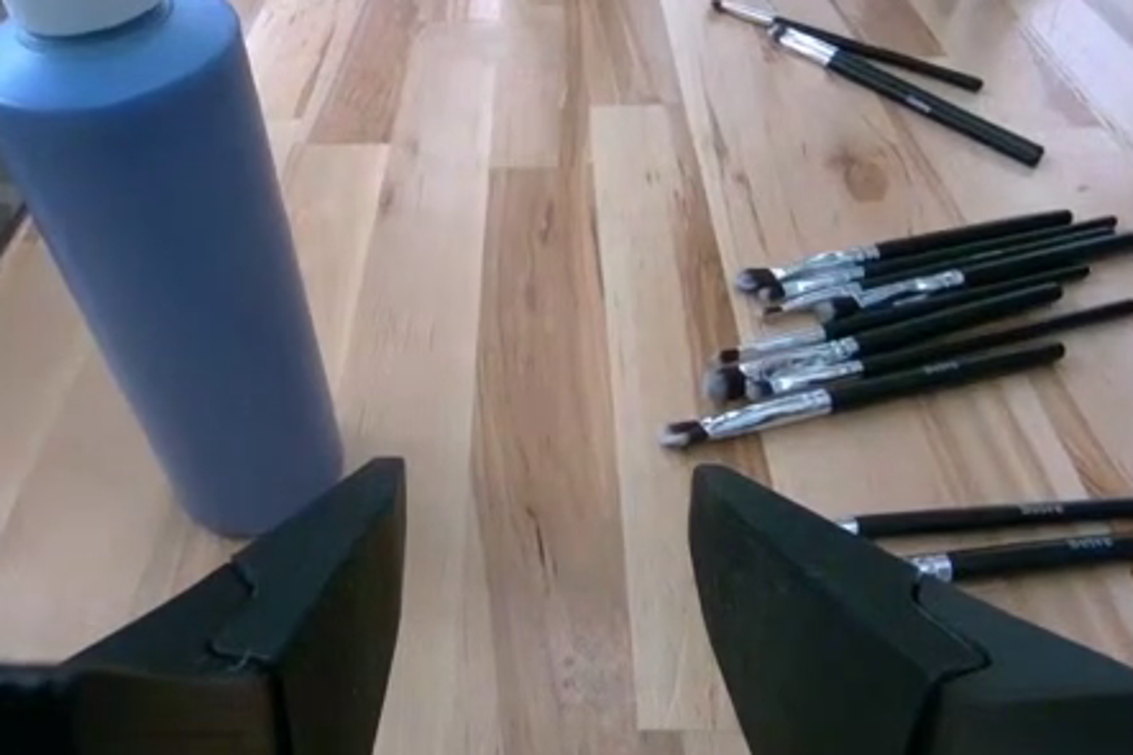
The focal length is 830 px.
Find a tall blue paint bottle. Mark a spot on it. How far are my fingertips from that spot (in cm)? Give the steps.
Where the fingertips would meet: pixel (558, 516), depth ≈ 11.0 cm
Tall blue paint bottle: pixel (108, 83), depth ≈ 13.8 cm
Ahead = object depth - fingertip depth = 13.8 - 11.0 = 2.8 cm
Right of the fingertips ≈ -7.2 cm
Down from the fingertips ≈ -6.7 cm
Distance = √(ahead² + right² + down²) = √(2.8² + (-7.2)² + (-6.7)²) = 10.2 cm
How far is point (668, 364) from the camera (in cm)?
27.3
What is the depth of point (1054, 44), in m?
0.406
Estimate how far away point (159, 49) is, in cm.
14.2
